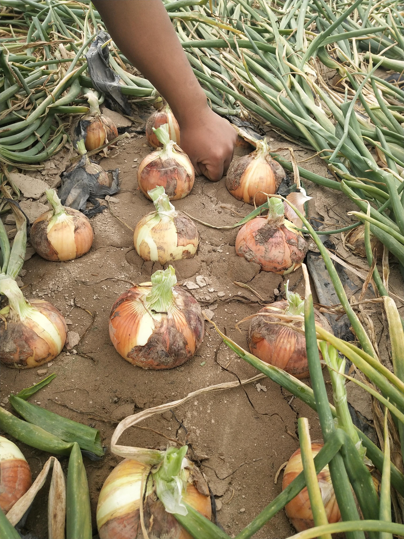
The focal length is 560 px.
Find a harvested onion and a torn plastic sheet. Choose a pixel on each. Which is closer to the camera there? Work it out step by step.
Harvested onion: pixel (157, 323), depth: about 57.0 cm
Torn plastic sheet: pixel (105, 73), depth: about 93.3 cm
Compare the depths: 57.0 < 93.3
Closer: harvested onion
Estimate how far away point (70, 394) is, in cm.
56.7
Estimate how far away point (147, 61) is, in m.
0.707
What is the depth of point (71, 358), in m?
0.600
